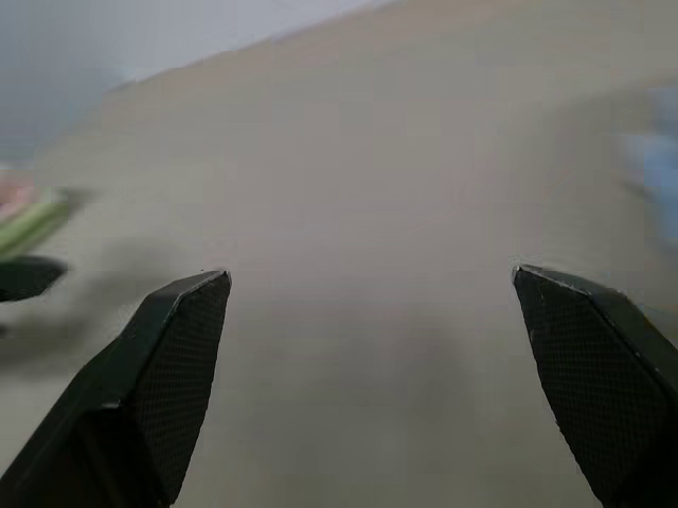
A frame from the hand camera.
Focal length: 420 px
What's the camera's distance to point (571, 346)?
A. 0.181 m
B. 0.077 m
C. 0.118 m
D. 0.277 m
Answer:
B
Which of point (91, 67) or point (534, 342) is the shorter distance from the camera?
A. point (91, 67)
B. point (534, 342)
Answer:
B
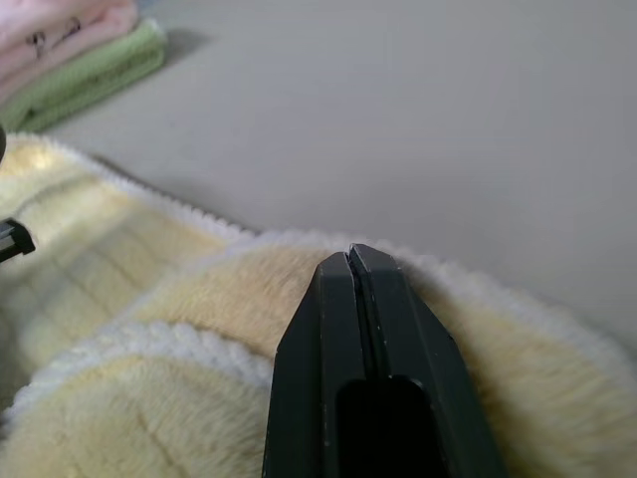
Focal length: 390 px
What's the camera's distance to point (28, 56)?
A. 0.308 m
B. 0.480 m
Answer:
A
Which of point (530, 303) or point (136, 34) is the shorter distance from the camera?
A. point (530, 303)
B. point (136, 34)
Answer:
A
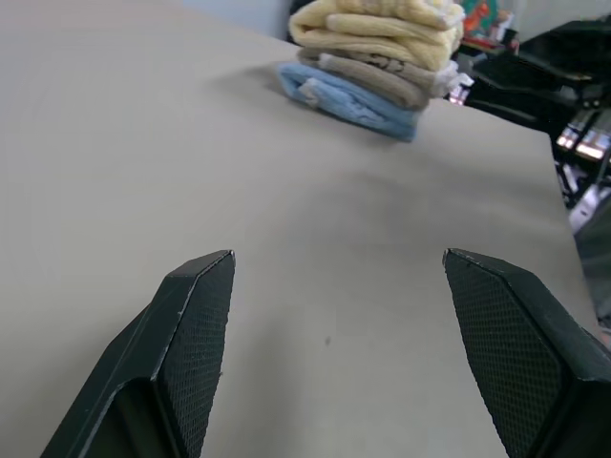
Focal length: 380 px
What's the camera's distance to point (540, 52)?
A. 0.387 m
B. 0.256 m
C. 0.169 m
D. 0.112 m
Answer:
B
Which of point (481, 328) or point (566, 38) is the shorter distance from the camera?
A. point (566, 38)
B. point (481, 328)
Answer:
B
